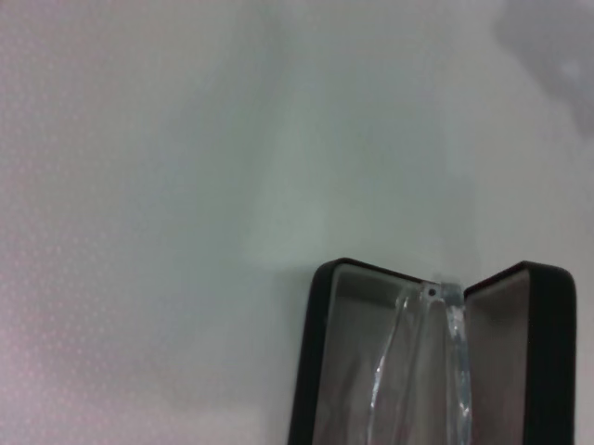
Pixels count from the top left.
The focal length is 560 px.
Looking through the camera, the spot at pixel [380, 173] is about 0.248m away.
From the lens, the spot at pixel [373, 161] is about 0.248m away.
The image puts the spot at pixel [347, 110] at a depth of 0.248m.
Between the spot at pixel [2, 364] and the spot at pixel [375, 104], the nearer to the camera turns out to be the spot at pixel [2, 364].
